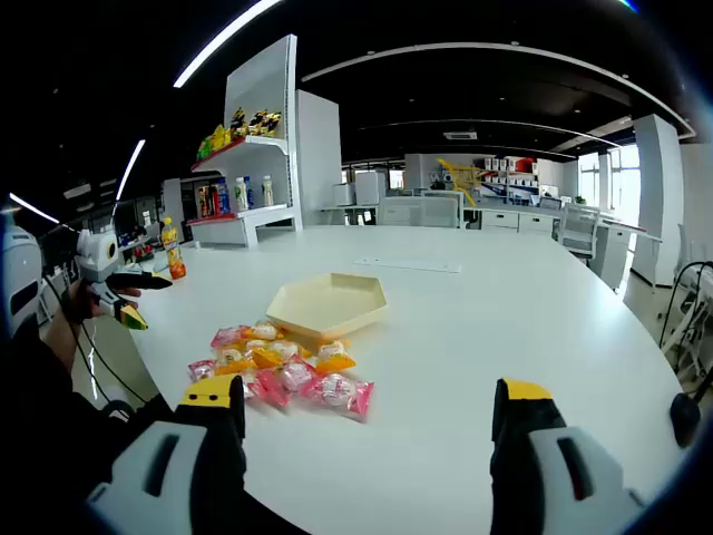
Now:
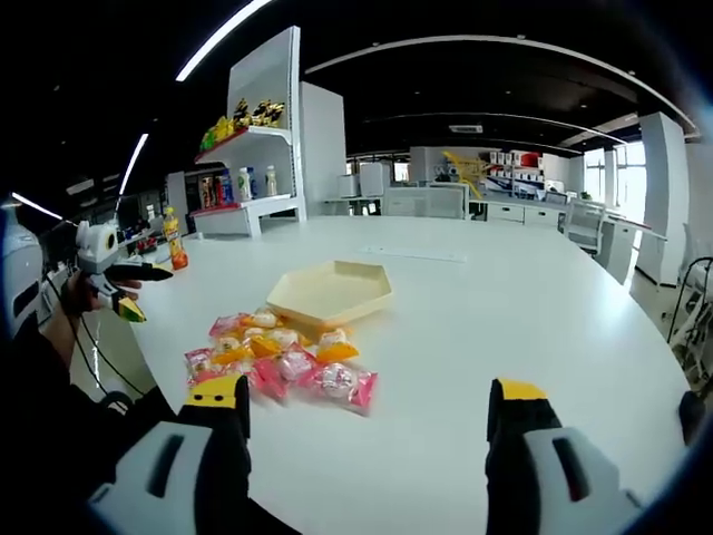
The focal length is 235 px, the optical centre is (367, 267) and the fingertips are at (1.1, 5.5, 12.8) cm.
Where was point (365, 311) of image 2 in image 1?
[362, 323]
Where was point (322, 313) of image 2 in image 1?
[320, 326]
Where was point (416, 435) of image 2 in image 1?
[412, 440]
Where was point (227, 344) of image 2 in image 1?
[230, 356]
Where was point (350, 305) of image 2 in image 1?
[347, 318]
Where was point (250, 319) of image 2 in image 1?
[250, 331]
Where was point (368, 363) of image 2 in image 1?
[365, 373]
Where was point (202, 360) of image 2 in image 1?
[205, 371]
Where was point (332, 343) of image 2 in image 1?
[331, 355]
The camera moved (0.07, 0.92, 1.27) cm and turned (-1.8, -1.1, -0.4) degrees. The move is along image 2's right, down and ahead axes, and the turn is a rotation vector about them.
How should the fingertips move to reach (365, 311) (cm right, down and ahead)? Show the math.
Match in image 1: (362, 323)
Lens distortion: small
With the camera's turn undone = (362, 323) rotated by (1.8, 1.1, 0.4) degrees = (366, 315)
Shift in y = 315 − 311 = 4 px, too small to triangulate
Estimated depth ≈ 32.8 cm
Right of the camera = (x − centre x) × depth / focal length = (365 − 367) × 32.8 / 235 = -0.3 cm
Down from the camera = (y − centre y) × depth / focal length = (311 − 267) × 32.8 / 235 = 6.1 cm
From the fingertips = (right, down, depth) − fingertips = (-0.3, 6.1, 32.8) − (1.1, 5.5, 12.8) = (-1.4, 0.6, 20.0) cm
Between the fingers? no
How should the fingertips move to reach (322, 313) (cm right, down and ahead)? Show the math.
Match in image 1: (320, 326)
Lens distortion: small
With the camera's turn undone = (320, 326) rotated by (1.8, 1.1, 0.4) degrees = (325, 318)
Shift in y = 318 − 313 = 5 px, too small to triangulate
Estimated depth ≈ 35.0 cm
Right of the camera ≈ -6.8 cm
Down from the camera ≈ 7.0 cm
From the fingertips = (right, down, depth) − fingertips = (-6.8, 7.0, 35.0) − (1.1, 5.5, 12.8) = (-7.9, 1.5, 22.2) cm
Between the fingers? no
